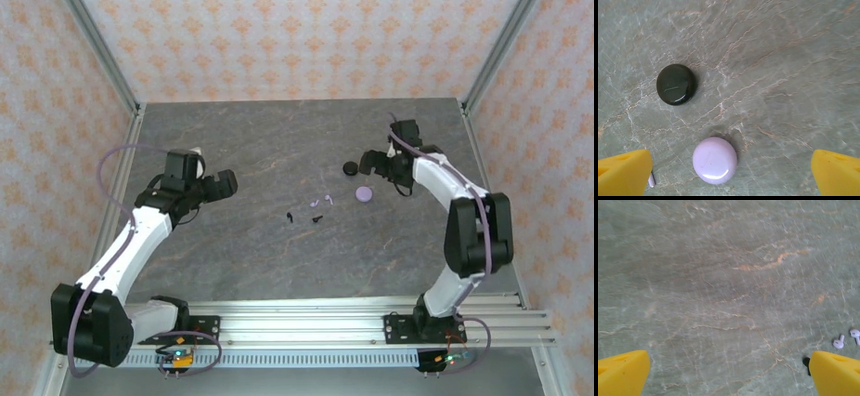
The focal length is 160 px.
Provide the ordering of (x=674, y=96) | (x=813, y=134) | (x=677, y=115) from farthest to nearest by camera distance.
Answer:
(x=677, y=115)
(x=674, y=96)
(x=813, y=134)

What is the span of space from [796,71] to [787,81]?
1.3cm

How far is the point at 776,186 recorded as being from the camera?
0.550 feet

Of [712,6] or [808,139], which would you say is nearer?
[808,139]

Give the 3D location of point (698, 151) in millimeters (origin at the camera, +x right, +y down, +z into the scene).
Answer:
(-34, 59, 172)

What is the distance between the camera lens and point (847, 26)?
0.502ft

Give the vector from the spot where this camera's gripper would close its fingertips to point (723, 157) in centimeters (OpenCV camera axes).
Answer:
(-0.7, 2.7, 7.0)

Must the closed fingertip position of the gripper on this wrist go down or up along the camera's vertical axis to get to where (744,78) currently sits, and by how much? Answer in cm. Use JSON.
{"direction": "up", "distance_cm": 5.6}

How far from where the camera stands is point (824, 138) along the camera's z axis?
0.513 feet

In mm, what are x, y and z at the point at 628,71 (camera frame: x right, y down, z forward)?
(-145, -35, 224)

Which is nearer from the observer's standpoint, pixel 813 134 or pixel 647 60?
pixel 813 134

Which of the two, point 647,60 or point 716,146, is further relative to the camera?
point 647,60

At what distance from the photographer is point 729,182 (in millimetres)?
182

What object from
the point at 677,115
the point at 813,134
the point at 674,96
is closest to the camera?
the point at 813,134

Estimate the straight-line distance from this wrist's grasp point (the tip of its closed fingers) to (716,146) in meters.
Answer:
0.076

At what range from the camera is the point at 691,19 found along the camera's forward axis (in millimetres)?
199

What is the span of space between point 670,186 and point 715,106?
4.72 inches

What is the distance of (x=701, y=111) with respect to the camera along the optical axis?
0.631 feet

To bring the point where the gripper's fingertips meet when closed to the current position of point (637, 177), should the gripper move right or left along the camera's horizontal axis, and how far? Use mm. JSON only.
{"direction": "left", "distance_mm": 48}

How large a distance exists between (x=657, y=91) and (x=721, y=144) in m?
0.098

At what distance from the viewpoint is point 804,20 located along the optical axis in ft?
0.536

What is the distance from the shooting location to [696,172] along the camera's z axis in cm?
17.5

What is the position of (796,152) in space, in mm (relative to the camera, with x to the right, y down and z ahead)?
(68, 57, 163)

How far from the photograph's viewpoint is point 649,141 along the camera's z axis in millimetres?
212

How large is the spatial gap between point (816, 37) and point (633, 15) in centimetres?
24.0

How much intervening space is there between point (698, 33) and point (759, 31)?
75mm

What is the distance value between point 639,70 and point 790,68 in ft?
0.642
